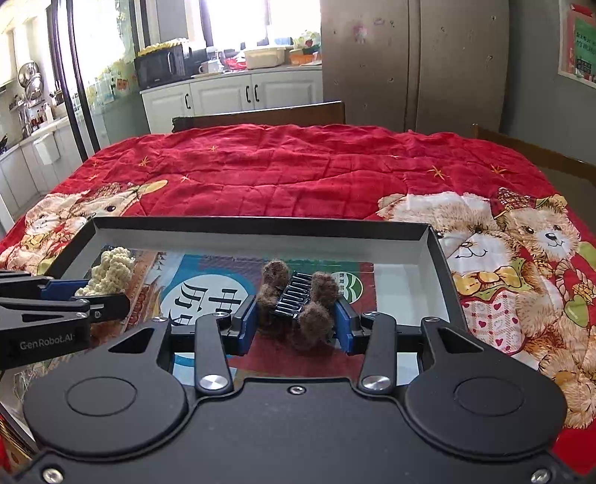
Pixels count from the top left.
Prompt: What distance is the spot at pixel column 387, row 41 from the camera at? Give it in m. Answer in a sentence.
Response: The camera sees the spot at pixel column 387, row 41 at a depth of 0.950 m.

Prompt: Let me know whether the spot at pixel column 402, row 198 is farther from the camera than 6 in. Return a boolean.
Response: True

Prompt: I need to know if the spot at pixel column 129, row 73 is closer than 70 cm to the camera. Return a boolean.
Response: False

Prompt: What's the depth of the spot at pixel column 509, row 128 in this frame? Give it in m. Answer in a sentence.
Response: From where the picture was taken, the spot at pixel column 509, row 128 is about 1.021 m away.

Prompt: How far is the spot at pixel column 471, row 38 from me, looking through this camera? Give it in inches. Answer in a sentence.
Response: From the viewpoint of this photo, the spot at pixel column 471, row 38 is 32.2 in away.

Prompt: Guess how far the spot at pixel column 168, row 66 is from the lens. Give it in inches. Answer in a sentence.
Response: Relative to the camera, the spot at pixel column 168, row 66 sits at a depth of 58.9 in.

